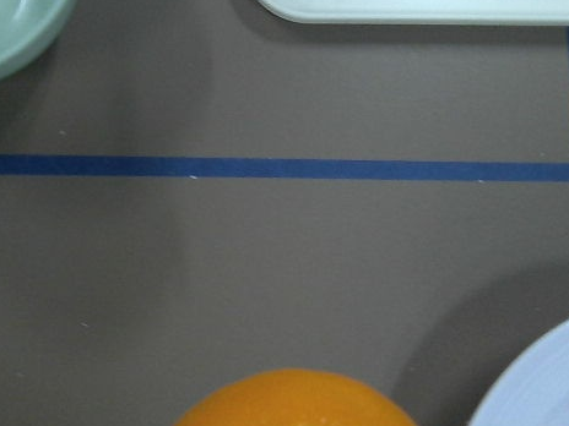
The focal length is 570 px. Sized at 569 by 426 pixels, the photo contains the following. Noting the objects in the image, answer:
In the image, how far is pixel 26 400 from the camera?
25.8cm

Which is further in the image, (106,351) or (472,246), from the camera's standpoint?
(472,246)

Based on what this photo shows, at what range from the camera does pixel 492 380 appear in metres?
0.29

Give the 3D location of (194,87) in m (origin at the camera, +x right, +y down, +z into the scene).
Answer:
(-0.046, -0.064, 0.284)

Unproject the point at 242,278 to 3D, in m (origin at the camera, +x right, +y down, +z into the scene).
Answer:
(-0.021, 0.032, 0.280)

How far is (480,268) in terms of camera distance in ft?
0.98

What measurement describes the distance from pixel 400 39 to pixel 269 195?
10.9 cm

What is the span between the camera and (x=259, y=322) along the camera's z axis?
279 mm

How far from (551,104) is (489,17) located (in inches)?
2.27

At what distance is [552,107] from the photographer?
312 mm

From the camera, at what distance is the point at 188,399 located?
10.60 inches

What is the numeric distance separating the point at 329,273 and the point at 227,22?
0.14m

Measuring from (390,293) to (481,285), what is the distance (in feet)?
0.15

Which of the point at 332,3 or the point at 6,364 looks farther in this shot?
the point at 332,3

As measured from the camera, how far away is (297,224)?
0.29 meters

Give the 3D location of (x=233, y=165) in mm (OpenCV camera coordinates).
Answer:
(-26, -24, 284)

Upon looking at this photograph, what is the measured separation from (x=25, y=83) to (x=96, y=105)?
36mm

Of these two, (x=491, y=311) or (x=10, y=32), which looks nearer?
(x=10, y=32)

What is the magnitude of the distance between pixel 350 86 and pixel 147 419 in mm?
192

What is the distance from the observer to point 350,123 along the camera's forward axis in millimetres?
295

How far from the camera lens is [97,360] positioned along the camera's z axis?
0.26 meters
